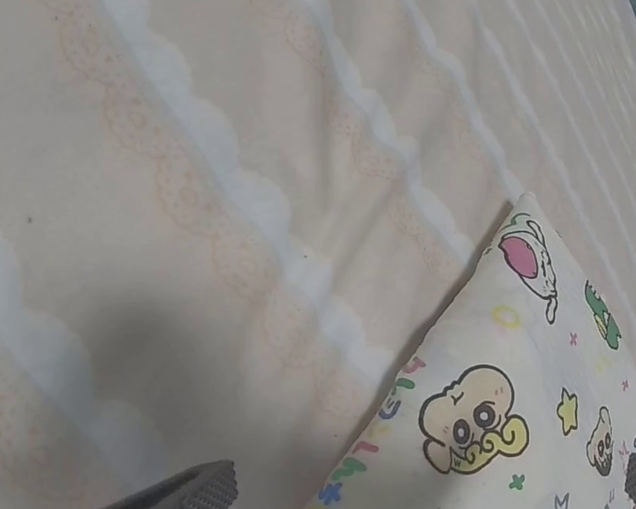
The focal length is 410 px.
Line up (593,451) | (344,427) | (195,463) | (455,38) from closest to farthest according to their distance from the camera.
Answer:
(195,463)
(344,427)
(593,451)
(455,38)

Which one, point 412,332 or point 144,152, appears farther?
point 412,332

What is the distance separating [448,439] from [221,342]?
0.08 m

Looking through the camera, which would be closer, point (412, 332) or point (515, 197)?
point (412, 332)

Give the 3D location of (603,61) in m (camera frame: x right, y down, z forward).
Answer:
(0.363, -0.267, 0.423)

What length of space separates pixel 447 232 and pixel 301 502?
0.13 metres

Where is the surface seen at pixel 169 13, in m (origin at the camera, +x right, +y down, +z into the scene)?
(-0.055, -0.081, 0.131)

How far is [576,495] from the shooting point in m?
0.14

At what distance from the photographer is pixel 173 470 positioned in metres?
0.10

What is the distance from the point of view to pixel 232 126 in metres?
0.14

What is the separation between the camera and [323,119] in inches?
6.21

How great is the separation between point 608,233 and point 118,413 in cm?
37.7

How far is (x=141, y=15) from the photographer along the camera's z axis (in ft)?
0.41

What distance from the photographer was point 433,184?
185mm

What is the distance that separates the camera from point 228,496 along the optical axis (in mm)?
92

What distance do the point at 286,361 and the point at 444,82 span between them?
0.17 metres

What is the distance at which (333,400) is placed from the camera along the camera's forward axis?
135 millimetres

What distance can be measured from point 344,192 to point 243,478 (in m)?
0.10

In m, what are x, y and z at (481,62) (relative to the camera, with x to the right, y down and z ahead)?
(0.099, -0.126, 0.233)

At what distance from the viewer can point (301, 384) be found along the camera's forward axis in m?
0.13

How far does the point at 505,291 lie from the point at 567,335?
0.144ft

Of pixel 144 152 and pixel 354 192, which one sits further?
pixel 354 192

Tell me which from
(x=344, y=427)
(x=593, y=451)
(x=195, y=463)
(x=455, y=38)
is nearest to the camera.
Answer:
(x=195, y=463)
